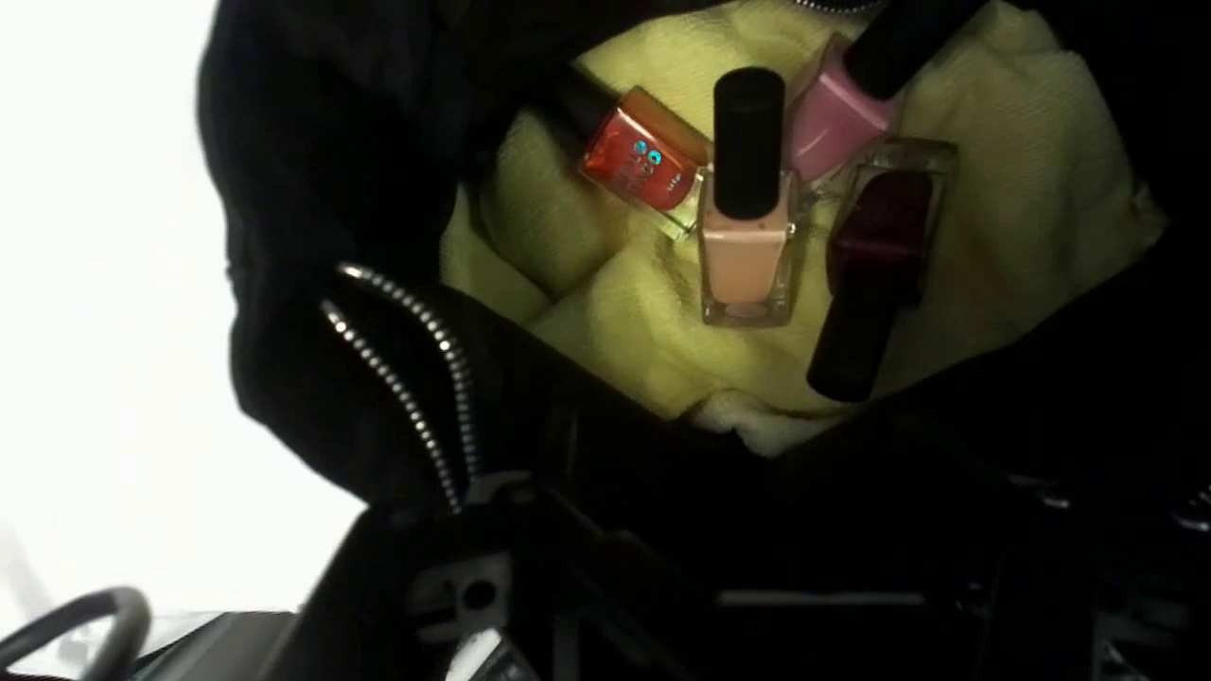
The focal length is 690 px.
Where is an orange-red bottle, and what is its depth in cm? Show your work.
Location: (645, 159)
Edge pixels: (601, 184), (661, 103)
Span in pixels = √((661 − 601)² + (184 − 103)²) = 101 px
Real span ≈ 3.2 cm
Distance from the camera = focal length × real span ÷ span in pixels = 690 × 3.2 ÷ 101 = 21.9 cm
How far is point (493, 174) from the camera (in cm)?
24.2
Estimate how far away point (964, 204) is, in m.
0.207
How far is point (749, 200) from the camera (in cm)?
18.6
